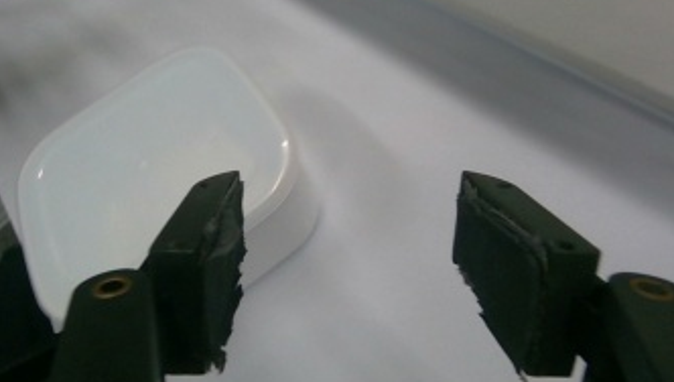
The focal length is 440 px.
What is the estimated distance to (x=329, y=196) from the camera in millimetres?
238

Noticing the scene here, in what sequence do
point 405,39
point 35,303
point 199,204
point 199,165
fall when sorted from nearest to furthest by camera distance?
1. point 199,204
2. point 199,165
3. point 405,39
4. point 35,303

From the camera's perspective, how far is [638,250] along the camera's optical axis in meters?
0.194

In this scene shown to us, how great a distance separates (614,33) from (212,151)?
207 millimetres

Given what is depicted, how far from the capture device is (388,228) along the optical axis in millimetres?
222

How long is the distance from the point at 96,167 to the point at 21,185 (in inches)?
1.71

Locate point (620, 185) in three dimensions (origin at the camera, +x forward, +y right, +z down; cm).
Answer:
(20.8, 12.9, -0.2)

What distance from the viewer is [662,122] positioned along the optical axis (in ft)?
0.707

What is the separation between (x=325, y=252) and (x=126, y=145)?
0.109 metres

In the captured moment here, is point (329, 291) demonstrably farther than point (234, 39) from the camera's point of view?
No

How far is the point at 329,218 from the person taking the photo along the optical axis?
23.2 cm

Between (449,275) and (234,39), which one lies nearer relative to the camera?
(449,275)

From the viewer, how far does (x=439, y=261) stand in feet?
0.689

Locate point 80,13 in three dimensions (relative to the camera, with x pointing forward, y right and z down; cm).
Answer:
(37.2, -22.7, -15.7)

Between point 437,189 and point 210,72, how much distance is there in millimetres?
127

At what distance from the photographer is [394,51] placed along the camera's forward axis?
0.273 meters

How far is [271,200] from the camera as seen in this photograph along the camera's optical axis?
0.171m
